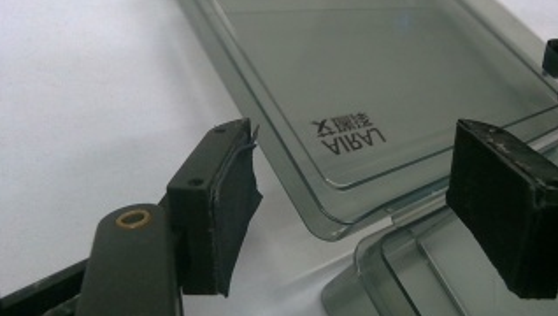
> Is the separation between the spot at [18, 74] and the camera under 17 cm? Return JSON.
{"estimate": true}
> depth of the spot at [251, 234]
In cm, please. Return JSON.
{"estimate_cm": 12.5}
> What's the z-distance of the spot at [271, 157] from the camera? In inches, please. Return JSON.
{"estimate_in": 5.1}
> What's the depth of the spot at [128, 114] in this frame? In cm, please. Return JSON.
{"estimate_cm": 13.6}
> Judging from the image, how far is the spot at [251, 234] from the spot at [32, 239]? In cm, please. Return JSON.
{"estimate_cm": 5.9}
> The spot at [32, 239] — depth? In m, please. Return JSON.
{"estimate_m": 0.107}
